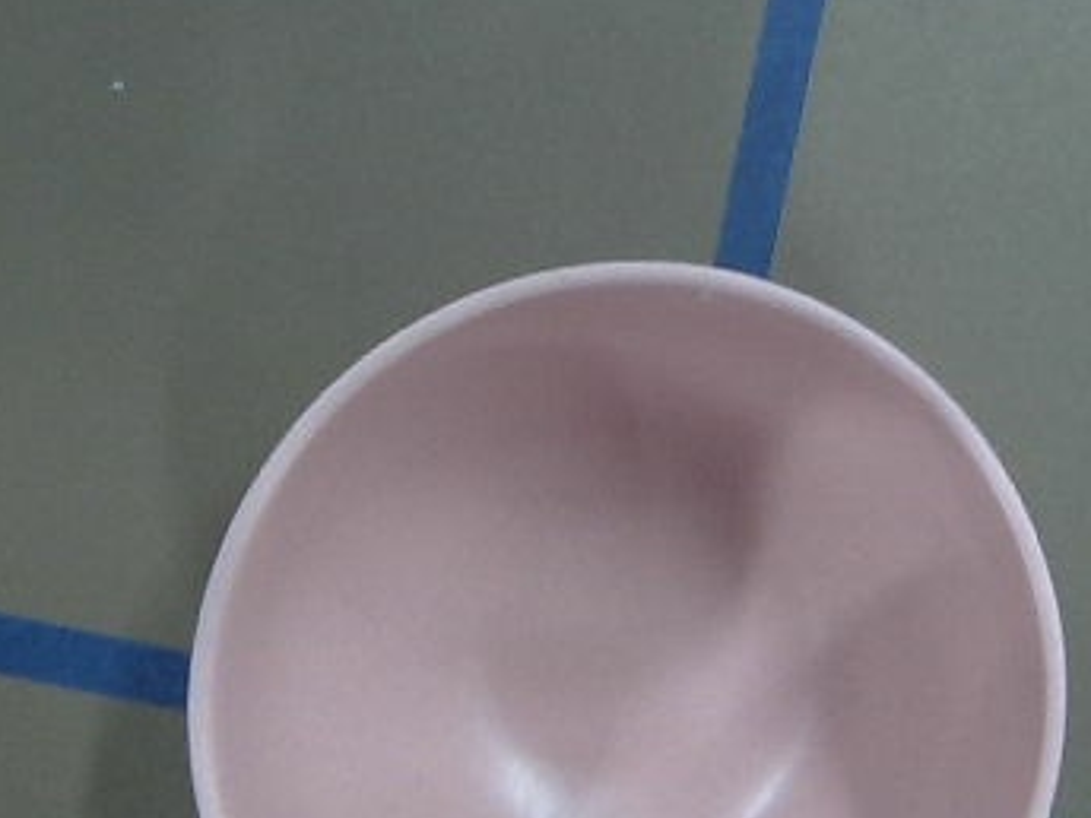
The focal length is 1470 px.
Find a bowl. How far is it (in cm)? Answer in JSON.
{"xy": [632, 578], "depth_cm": 24.2}
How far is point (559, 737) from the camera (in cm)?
24.0
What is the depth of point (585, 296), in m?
0.210
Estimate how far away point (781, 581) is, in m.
0.241
